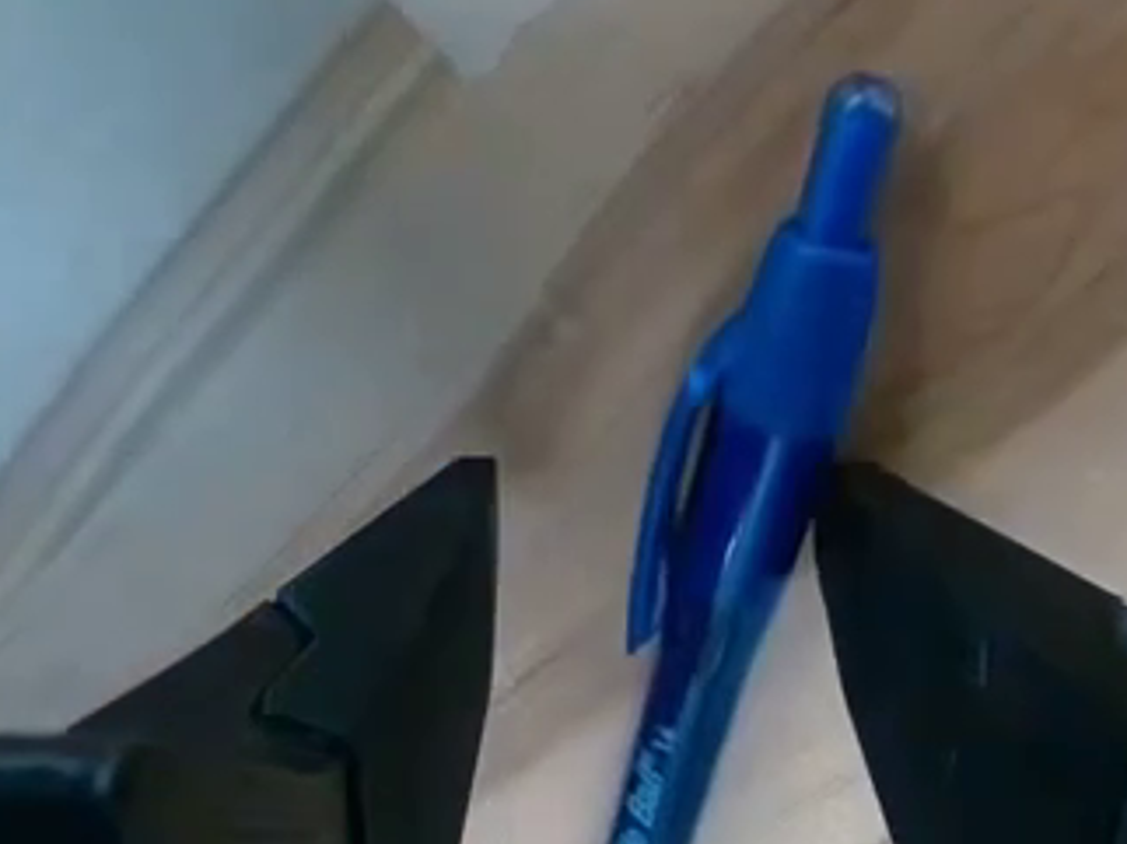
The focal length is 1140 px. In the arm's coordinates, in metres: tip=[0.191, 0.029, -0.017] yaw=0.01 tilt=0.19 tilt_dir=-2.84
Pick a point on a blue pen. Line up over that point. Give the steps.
Blue pen: pixel (764, 414)
Spot straight below the gripper: (682, 516)
Offset right in the picture ≈ 0.007 m
Offset up in the picture ≈ 0.014 m
Picture right, in the arm's axes = (cos(yaw), sin(yaw)) = (cos(0.01), sin(0.01)) = (1.000, 0.010)
Picture up, in the arm's axes = (-sin(yaw), cos(yaw)) = (-0.010, 1.000)
Move = offset right × picture right + offset up × picture up = 0.007 × (1.000, 0.010) + 0.014 × (-0.010, 1.000) = (0.007, 0.014) m
New position = tip + move = (0.191, 0.029) + (0.007, 0.014) = (0.198, 0.043) m
Distance to move = √(0.007² + 0.014²) = 0.016 m
Already lined up (within 0.02 m)? 0.016 < 0.02, so yes
